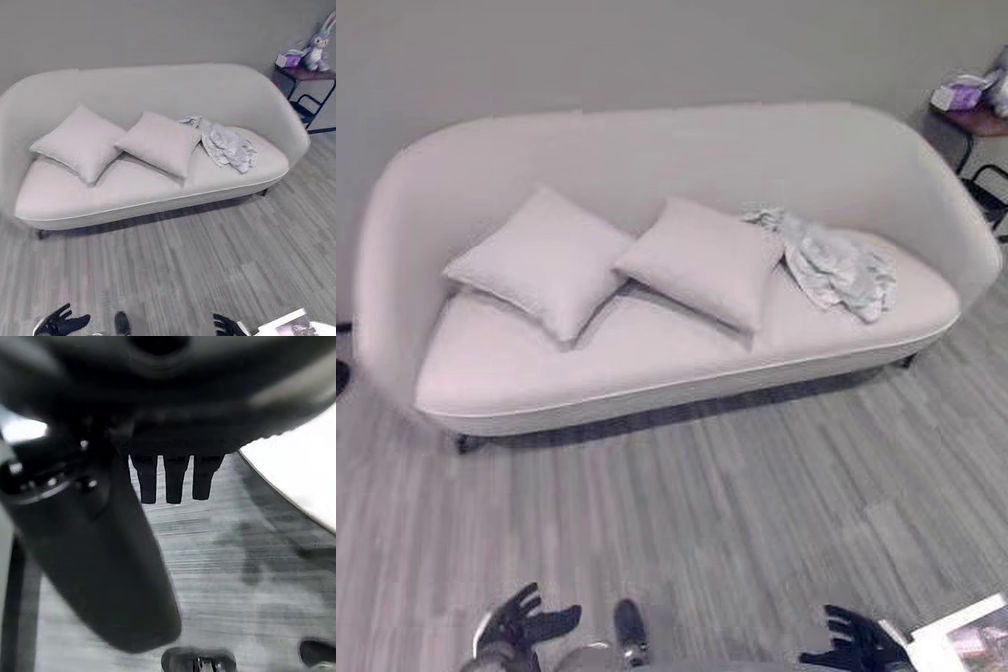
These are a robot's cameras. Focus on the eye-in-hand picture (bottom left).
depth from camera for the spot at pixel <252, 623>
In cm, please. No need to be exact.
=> ~57 centimeters
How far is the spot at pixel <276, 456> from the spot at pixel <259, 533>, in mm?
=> ~423 millimeters
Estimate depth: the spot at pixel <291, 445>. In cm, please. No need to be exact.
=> ~23 centimeters
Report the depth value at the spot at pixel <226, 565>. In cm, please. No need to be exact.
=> ~62 centimeters
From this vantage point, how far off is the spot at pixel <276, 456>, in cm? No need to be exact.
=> ~24 centimeters
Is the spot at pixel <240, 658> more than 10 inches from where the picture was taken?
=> Yes
